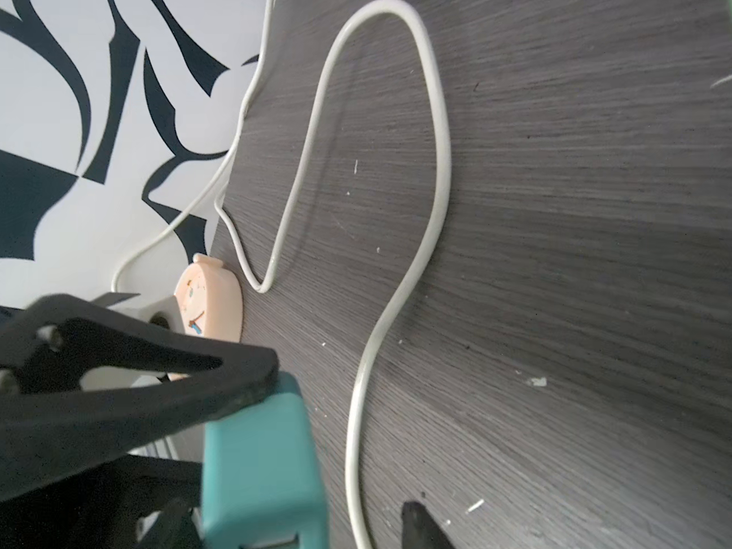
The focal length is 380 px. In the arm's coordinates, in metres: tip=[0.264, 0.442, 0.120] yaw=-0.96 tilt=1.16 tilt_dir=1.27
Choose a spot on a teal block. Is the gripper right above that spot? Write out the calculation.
Teal block: at (264, 498)
Where the gripper would land: (520, 496)
Offset right in the image ≈ 0.012 m, ignoring height (the point only appears left of the landing spot because of the viewpoint)
Offset up in the image ≈ 0.006 m
Image right, in the arm's axes = (cos(yaw), sin(yaw)) = (cos(-0.96), sin(-0.96)) = (0.574, -0.819)
Image up, in the arm's axes = (-sin(yaw), cos(yaw)) = (0.819, 0.574)
Move = offset right · image right + offset up · image up = 0.012 · (0.574, -0.819) + 0.006 · (0.819, 0.574) = (0.012, -0.006) m
Goal = tip + move = (0.264, 0.442) + (0.012, -0.006) = (0.276, 0.436) m
Distance to move = √(0.012² + (-0.006)²) = 0.013 m
Lined up (within 0.02 m)? 0.013 < 0.02, so yes
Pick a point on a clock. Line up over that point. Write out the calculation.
Clock: at (208, 289)
Where the gripper would land: (520, 496)
Offset right in the image ≈ -0.245 m
Offset up in the image ≈ 0.151 m
Image right, in the arm's axes = (cos(yaw), sin(yaw)) = (cos(-0.96), sin(-0.96)) = (0.574, -0.819)
Image up, in the arm's axes = (-sin(yaw), cos(yaw)) = (0.819, 0.574)
Move = offset right · image right + offset up · image up = -0.245 · (0.574, -0.819) + 0.151 · (0.819, 0.574) = (-0.017, 0.287) m
Goal = tip + move = (0.264, 0.442) + (-0.017, 0.287) = (0.247, 0.729) m
Distance to move = √((-0.017)² + 0.287²) = 0.288 m
Lined up before moving (within 0.02 m)? 0.288 ≥ 0.02, so no
